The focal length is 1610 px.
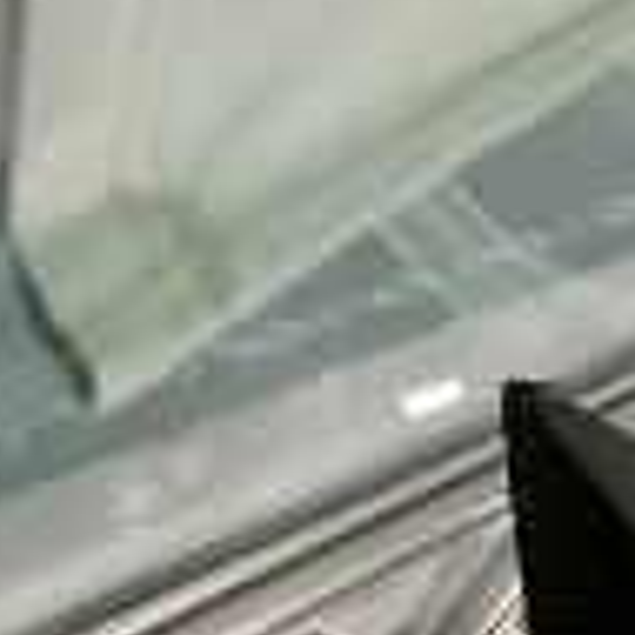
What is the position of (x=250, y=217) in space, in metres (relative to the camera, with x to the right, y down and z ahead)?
(-0.010, -0.014, 0.232)

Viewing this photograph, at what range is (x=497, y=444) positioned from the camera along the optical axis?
390 mm

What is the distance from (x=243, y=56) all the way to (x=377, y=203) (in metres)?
0.061

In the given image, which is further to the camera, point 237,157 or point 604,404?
point 604,404

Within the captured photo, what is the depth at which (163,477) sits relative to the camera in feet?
0.920

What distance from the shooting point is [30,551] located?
267 mm

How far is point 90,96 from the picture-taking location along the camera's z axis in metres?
0.185

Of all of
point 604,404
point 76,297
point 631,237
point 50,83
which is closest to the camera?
point 50,83

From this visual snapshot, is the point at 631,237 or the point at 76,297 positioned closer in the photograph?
the point at 76,297

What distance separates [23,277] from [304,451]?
12.1 centimetres

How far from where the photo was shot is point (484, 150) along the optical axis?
0.268 metres

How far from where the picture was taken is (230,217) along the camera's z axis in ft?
0.748

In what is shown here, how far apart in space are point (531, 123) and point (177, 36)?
0.099 meters

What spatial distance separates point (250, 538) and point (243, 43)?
0.156m

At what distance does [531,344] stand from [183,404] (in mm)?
117

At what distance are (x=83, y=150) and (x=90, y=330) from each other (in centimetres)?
4.0

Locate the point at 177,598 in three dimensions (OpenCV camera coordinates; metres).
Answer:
(-0.028, 0.055, 0.321)

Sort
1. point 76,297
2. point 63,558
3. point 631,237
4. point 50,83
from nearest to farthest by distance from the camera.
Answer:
point 50,83 → point 76,297 → point 63,558 → point 631,237

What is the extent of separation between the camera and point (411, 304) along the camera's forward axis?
0.296m

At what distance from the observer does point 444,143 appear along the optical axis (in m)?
0.257

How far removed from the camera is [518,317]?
13.43 inches

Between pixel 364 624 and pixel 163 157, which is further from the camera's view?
pixel 364 624

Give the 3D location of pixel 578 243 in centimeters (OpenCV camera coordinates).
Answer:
(5.3, -1.5, 33.2)
